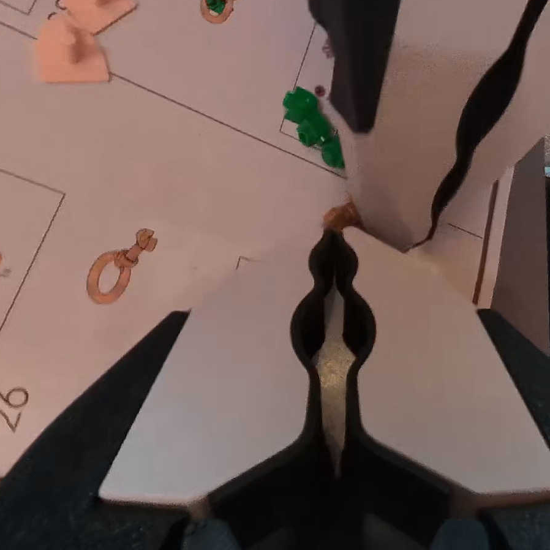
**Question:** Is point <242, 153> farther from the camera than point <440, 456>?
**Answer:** Yes

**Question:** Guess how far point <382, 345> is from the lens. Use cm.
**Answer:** 8.5cm

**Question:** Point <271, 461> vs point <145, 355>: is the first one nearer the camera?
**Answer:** Yes

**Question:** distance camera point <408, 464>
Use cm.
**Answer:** 6.6cm

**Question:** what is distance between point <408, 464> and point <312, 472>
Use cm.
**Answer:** 1.5cm

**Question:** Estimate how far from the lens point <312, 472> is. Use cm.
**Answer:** 7.4cm

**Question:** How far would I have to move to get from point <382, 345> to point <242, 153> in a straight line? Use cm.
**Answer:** 7.9cm

